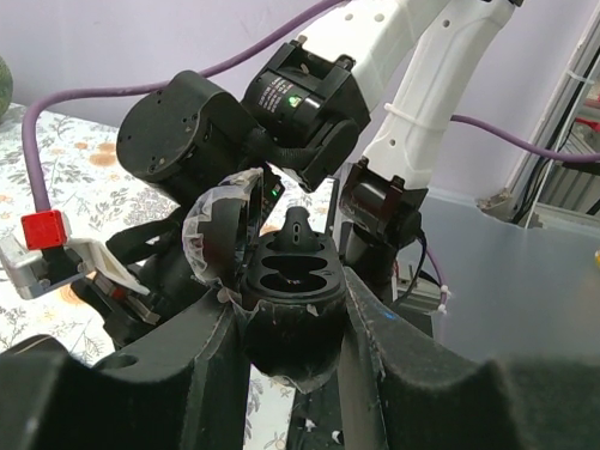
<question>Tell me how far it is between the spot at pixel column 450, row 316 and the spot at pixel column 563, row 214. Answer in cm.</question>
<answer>Around 43.3 centimetres.</answer>
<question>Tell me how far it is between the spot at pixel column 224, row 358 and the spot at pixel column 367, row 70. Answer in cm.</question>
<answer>Around 28.0 centimetres.</answer>
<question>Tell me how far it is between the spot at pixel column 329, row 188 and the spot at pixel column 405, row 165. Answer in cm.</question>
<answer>Around 29.4 centimetres.</answer>
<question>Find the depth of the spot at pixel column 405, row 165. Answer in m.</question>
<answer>Close to 0.469 metres.</answer>
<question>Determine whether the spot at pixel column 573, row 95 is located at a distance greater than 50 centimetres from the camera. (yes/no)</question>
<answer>yes</answer>
